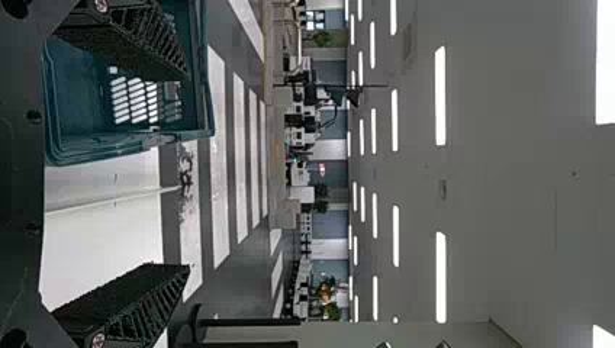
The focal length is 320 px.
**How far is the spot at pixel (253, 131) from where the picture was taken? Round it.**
About 518 cm.

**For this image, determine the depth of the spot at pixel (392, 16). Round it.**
642 cm from the camera.

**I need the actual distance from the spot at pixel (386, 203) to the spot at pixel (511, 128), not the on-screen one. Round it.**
Around 483 cm.

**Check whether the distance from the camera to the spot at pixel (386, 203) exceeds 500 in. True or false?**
false

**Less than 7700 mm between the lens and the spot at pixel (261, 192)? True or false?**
true

